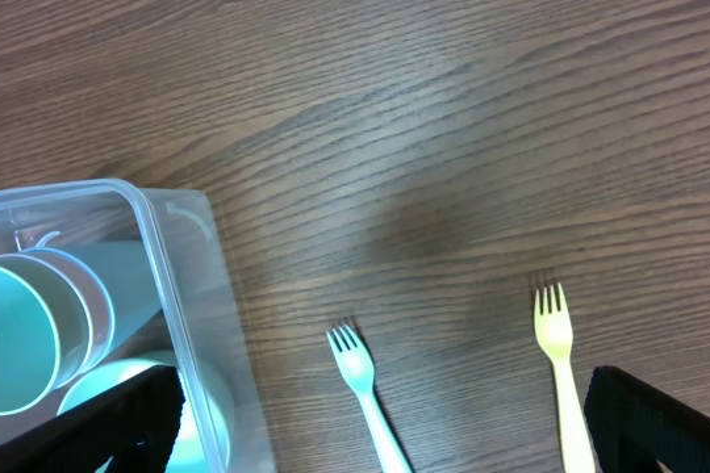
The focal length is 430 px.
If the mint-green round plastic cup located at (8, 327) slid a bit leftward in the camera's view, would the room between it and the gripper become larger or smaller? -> larger
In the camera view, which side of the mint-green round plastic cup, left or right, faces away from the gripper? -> left
